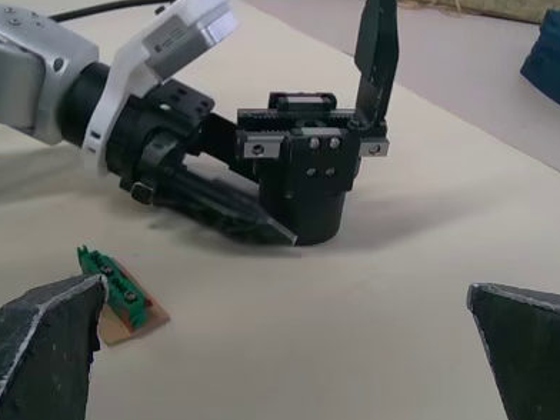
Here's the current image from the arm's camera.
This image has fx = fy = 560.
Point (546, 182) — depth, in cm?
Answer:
38.2
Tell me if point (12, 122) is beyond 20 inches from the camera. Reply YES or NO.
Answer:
NO
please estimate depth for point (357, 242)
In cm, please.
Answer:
30.4
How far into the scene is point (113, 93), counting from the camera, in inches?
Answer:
10.9
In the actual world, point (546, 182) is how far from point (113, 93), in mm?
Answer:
282
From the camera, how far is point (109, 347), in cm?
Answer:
22.4
